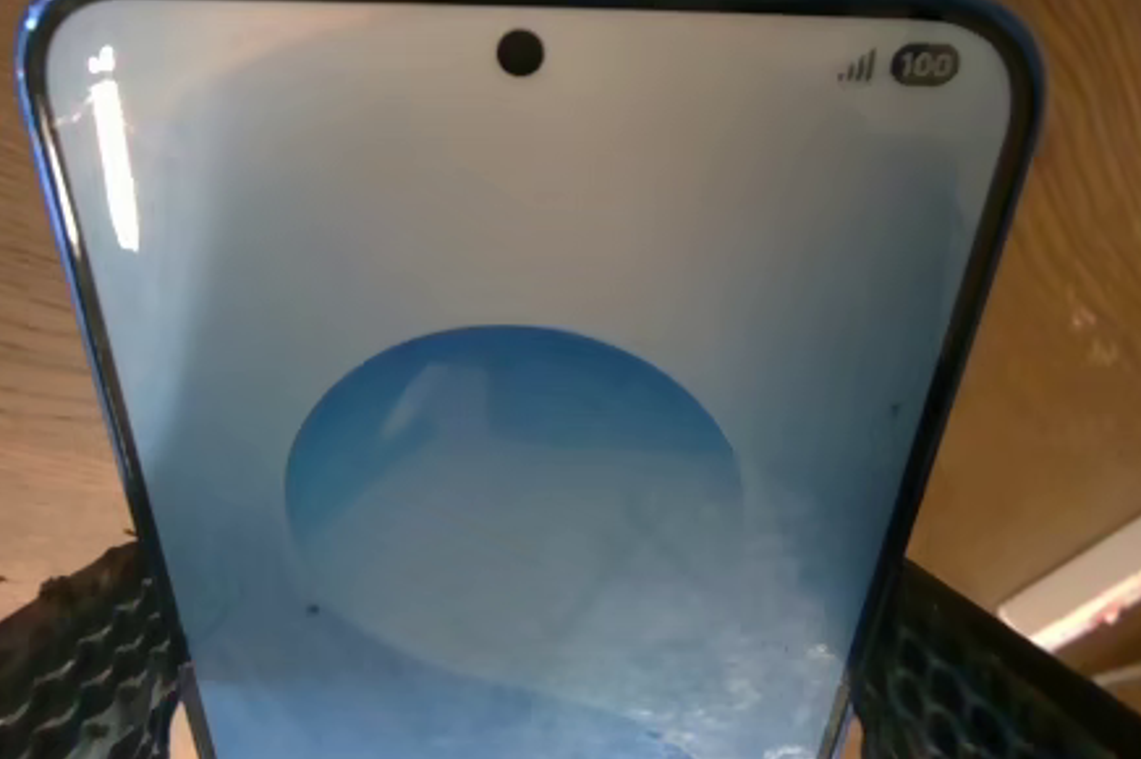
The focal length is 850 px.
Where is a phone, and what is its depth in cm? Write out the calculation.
Pixel: (535, 239)
Opposite edges: (92, 358), (952, 382)
Apparent size = √((952 − 92)² + (382 − 358)²) = 860 px
Real size ≈ 7.2 cm
Depth = focal length × real size ÷ apparent size = 850 × 7.2 ÷ 860 = 7.1 cm
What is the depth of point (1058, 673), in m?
0.067
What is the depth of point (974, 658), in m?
0.072
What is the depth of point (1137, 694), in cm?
77.0
